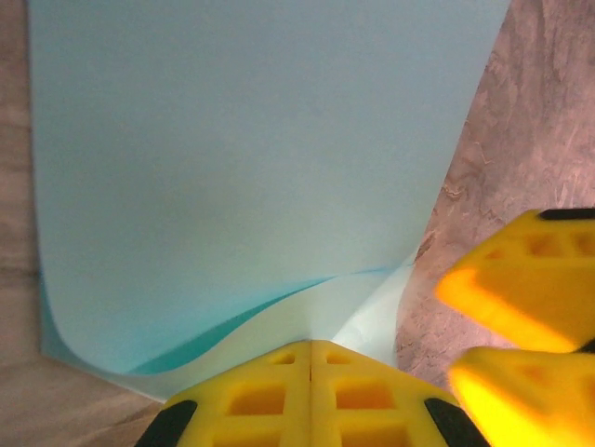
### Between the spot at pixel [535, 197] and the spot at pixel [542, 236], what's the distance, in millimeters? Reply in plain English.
Measured point to point, the spot at pixel [535, 197] and the spot at pixel [542, 236] are 130 millimeters apart.

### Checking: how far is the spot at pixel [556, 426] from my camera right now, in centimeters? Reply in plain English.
Measured from the camera, the spot at pixel [556, 426] is 7.2 centimeters away.

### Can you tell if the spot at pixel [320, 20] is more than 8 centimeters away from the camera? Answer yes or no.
No

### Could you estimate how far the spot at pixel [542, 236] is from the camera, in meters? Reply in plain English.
The range from the camera to the spot at pixel [542, 236] is 0.110 meters.

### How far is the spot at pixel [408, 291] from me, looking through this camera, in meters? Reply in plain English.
Along the camera's viewing axis, the spot at pixel [408, 291] is 0.128 meters out.

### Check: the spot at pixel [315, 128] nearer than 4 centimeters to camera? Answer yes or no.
No

